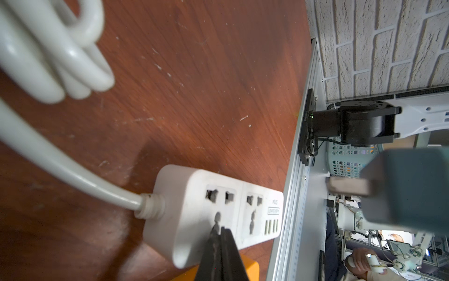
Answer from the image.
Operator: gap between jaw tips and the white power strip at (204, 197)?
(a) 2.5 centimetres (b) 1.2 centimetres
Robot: (a) 2.5 centimetres
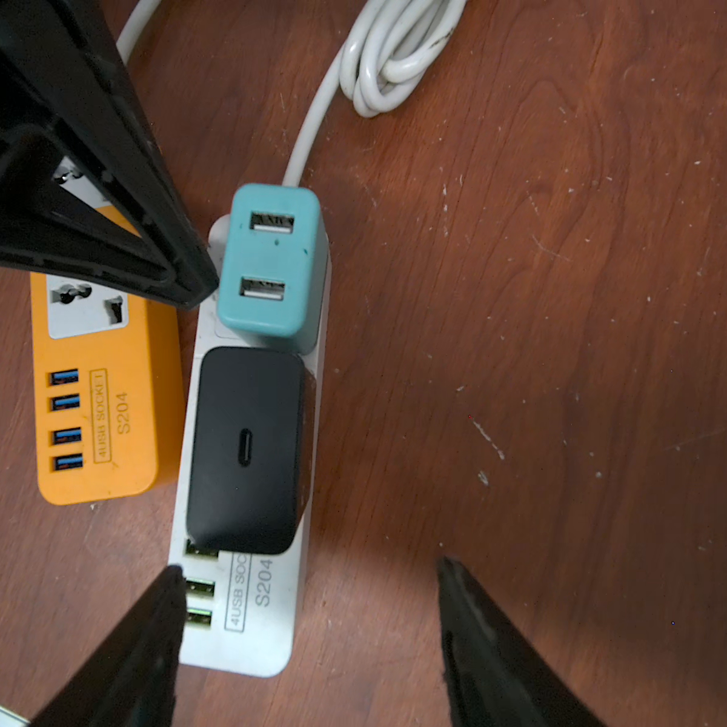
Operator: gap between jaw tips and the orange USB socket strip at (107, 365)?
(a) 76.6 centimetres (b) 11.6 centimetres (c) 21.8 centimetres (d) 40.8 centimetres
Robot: (b) 11.6 centimetres
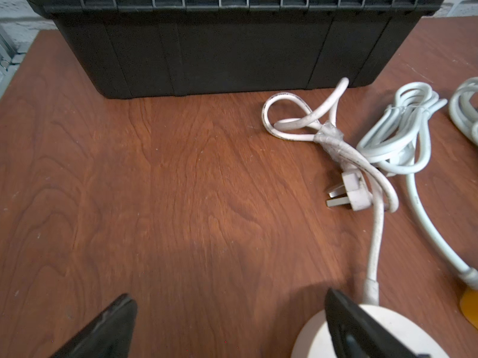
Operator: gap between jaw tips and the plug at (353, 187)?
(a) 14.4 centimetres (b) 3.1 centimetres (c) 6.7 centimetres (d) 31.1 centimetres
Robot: (a) 14.4 centimetres
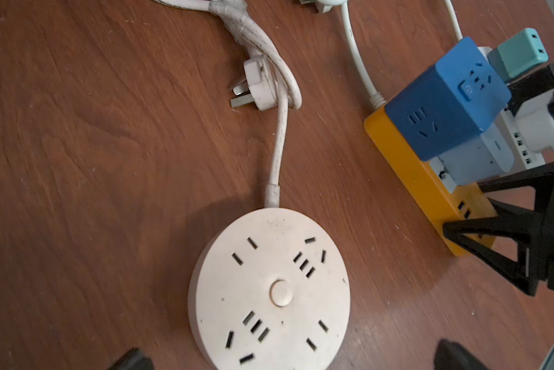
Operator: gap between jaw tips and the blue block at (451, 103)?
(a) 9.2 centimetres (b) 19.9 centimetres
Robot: (b) 19.9 centimetres
